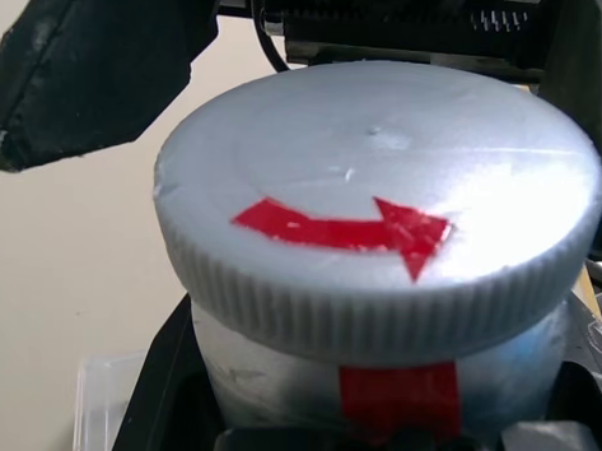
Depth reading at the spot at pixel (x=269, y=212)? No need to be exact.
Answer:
~61 millimeters.
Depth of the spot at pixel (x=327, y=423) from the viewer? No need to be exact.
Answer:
~64 millimeters.
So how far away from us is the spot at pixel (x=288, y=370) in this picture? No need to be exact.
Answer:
~63 millimeters.
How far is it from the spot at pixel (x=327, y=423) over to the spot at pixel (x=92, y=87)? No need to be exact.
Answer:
~76 millimeters.
